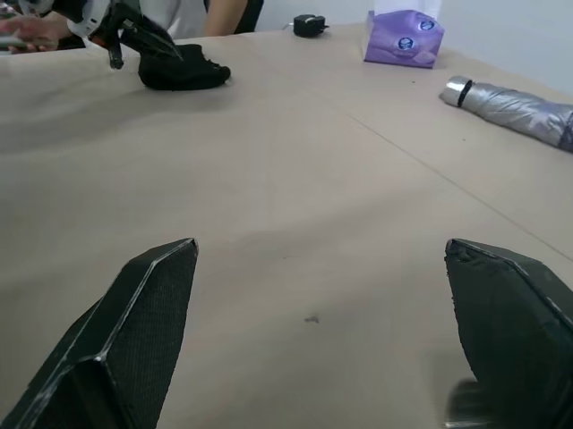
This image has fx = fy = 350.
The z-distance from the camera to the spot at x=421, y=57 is 55 cm.
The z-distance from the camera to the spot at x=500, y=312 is 7 cm.
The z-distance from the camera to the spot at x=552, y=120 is 39 cm.
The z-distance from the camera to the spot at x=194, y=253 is 10 cm.
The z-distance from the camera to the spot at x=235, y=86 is 47 cm.
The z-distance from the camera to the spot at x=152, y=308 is 7 cm.
